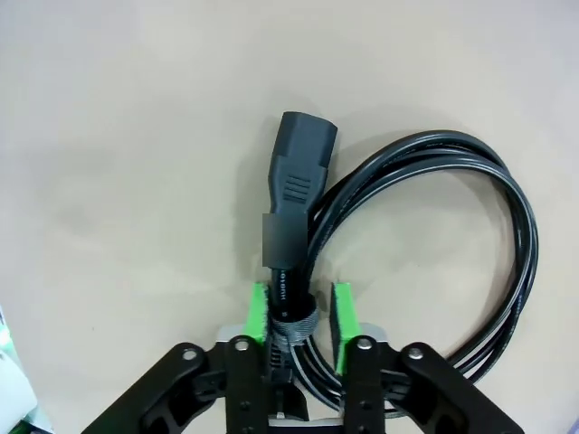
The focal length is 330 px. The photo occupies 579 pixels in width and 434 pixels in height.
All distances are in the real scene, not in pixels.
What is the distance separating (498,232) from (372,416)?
126 millimetres

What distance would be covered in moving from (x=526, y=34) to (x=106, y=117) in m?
0.217

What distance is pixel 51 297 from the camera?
6.04 inches

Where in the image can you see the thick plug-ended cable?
(298, 163)

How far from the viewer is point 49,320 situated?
15.8cm

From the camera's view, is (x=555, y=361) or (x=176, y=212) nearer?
(x=176, y=212)

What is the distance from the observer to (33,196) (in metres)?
0.136

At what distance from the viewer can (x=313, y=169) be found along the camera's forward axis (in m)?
0.123

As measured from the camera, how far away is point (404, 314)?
162 millimetres

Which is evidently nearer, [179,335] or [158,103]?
[158,103]

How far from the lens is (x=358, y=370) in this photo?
0.299ft

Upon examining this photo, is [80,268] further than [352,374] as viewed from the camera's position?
Yes

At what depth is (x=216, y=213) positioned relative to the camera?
0.469 feet

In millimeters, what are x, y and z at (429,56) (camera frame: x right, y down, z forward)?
(62, -76, 125)

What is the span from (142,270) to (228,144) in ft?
0.248

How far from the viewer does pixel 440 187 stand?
0.143 metres

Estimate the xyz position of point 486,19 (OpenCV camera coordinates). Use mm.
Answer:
(97, -102, 119)

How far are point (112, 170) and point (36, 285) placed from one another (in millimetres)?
94
